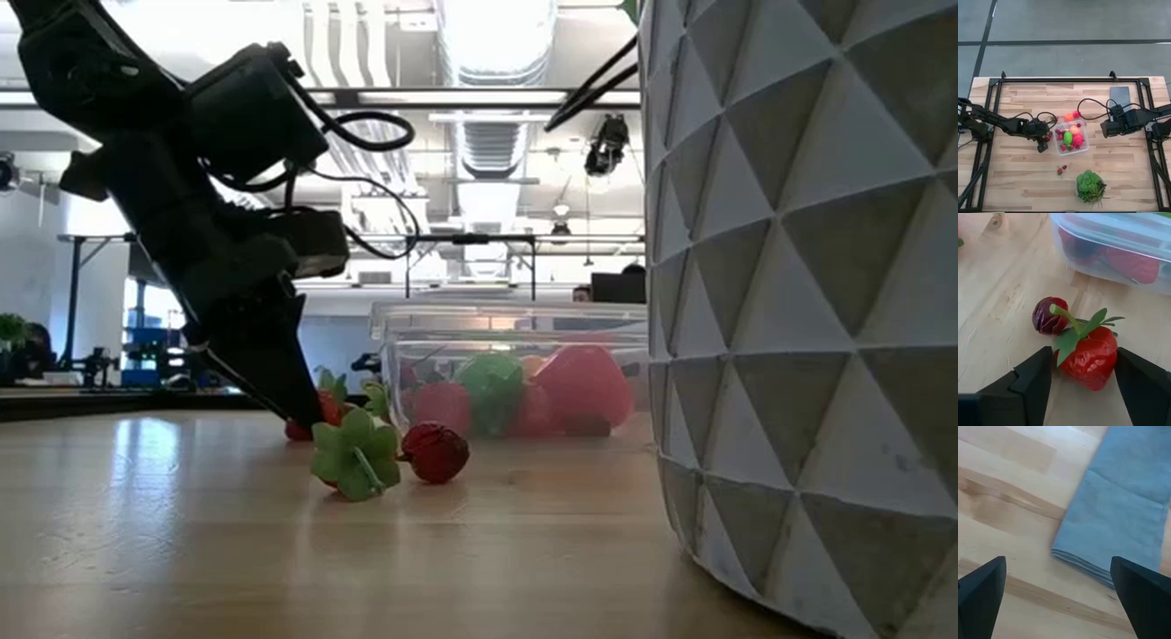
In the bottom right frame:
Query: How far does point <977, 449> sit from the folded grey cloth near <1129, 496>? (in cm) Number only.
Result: 20.8
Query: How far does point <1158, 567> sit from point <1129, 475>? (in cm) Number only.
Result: 12.5
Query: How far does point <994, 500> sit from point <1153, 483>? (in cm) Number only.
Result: 21.2
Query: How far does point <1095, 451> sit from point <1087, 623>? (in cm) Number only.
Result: 22.6
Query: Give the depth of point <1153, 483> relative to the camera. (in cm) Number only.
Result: 27.3
